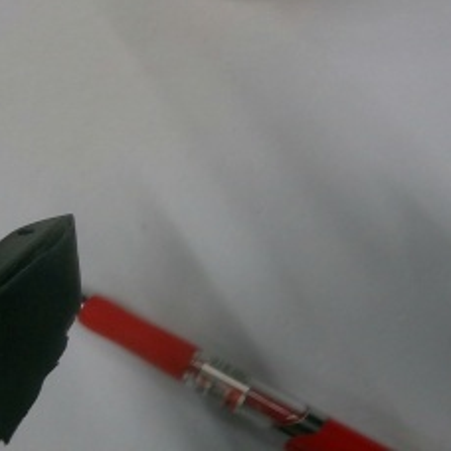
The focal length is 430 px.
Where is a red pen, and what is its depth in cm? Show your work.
Position in the image: (135, 333)
Opposite edges: (221, 403), (238, 370)
Size in the image = √((238 − 221)² + (403 − 370)²) = 37 px
True size ≈ 1.2 cm
Depth = focal length × true size / size in the image = 430 × 1.2 / 37 = 13.9 cm
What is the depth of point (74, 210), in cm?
16.2
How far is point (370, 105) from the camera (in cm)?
17.5
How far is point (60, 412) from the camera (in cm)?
13.8
